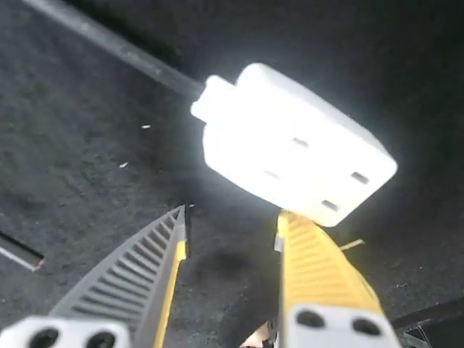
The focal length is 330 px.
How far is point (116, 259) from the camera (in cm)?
9.5
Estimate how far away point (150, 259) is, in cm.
9.8
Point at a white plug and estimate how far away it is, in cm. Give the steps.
Location: (276, 139)
Opposite edges: (204, 91), (365, 199)
Size in the image = sqrt((365 - 204)^2 + (199 - 91)^2) = 194 px
Physical size ≈ 6.0 cm
Depth = focal length * physical size / size in the image = 330 * 6.0 / 194 = 10.2 cm
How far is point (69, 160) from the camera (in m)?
0.112
